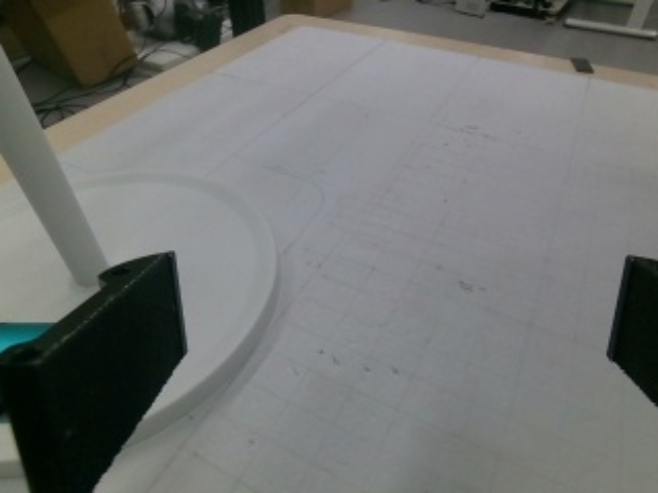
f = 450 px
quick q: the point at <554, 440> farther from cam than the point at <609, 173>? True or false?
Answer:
False
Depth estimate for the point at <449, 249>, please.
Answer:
28.7 centimeters
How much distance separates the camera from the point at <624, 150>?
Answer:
37.7 centimeters
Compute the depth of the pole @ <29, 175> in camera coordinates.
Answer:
20.6 centimeters
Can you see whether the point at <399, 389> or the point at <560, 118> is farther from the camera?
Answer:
The point at <560, 118>
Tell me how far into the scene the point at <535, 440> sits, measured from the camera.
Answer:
19.4 centimeters
